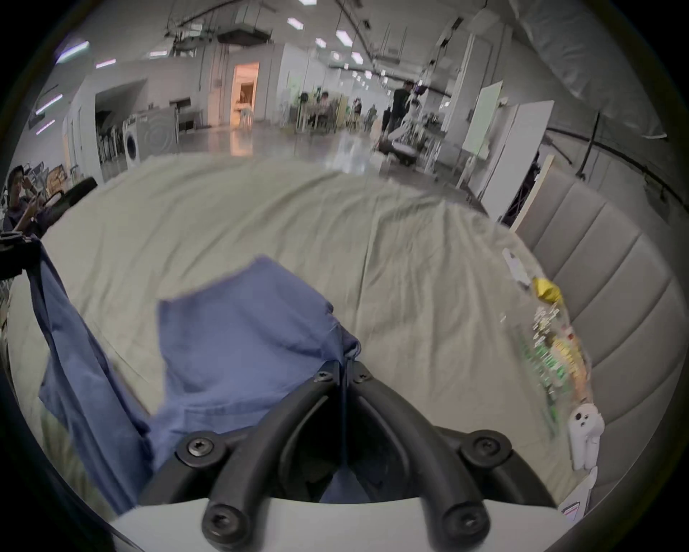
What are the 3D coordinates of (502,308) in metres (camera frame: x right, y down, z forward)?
(0.311, 0.063, 0.321)

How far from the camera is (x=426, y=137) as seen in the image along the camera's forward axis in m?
2.91

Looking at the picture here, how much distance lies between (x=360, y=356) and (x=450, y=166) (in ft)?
17.08

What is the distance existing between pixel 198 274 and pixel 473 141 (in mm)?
3827

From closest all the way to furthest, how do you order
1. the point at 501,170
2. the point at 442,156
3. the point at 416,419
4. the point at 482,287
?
the point at 416,419, the point at 482,287, the point at 501,170, the point at 442,156

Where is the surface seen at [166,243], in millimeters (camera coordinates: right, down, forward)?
(-340, -63, 287)

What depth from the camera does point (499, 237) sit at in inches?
22.71

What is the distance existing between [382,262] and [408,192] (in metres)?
0.45

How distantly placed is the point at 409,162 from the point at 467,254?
356.7 centimetres

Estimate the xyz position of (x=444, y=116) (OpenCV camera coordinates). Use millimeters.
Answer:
(2380, -3809, 3514)

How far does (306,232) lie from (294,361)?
0.26 meters

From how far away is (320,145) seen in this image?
3.66 m

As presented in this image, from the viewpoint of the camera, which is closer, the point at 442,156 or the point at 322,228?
the point at 322,228

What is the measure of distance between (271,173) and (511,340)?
30.37 inches

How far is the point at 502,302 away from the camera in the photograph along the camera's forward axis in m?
0.33

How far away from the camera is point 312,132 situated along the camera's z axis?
464.6 cm

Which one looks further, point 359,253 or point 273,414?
point 359,253

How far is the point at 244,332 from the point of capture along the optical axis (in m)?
0.19

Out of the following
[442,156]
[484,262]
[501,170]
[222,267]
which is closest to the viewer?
[222,267]

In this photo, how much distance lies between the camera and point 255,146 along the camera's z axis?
10.444 feet

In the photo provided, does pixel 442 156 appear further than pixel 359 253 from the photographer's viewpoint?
Yes

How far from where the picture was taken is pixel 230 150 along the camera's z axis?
9.587 feet

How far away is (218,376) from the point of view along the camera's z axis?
0.514 ft
